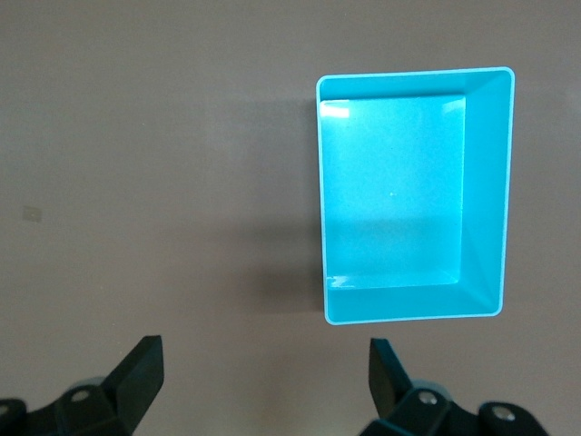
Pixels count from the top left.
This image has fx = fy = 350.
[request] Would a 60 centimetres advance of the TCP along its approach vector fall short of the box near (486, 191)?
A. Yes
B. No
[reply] B.
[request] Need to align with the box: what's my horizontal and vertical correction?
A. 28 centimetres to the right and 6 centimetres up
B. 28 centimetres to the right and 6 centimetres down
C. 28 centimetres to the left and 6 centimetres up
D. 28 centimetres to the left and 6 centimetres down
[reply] A.
